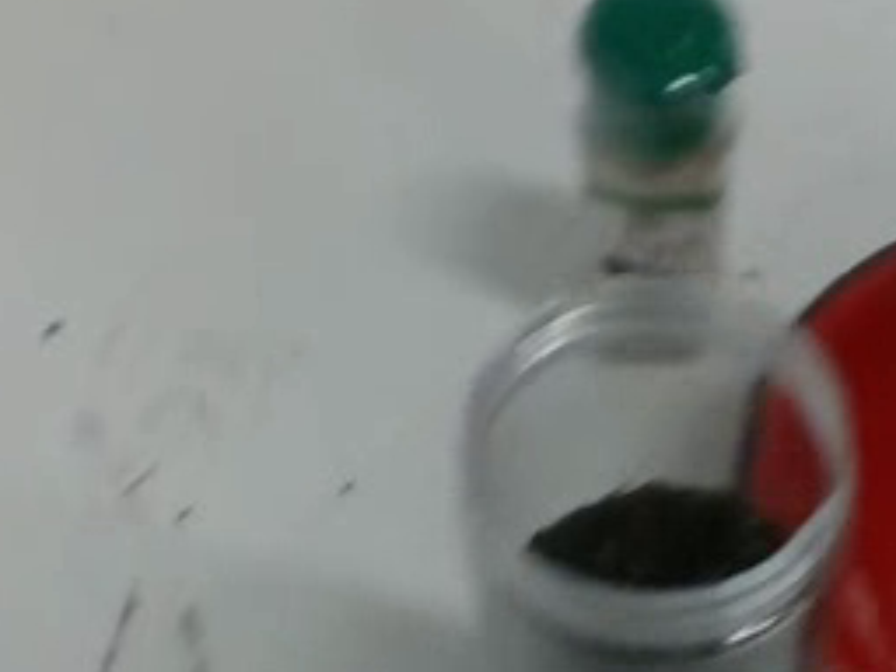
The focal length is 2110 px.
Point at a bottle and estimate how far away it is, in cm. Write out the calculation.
Pixel: (663, 57)
Opposite edges: (582, 124), (733, 124)
Span in pixels = 733 − 582 = 151 px
Real span ≈ 3.4 cm
Distance from the camera = focal length × real span / span in pixels = 2110 × 3.4 / 151 = 47.5 cm
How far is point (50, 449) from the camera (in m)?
0.552
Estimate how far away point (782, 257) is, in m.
0.563
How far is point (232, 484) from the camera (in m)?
0.544
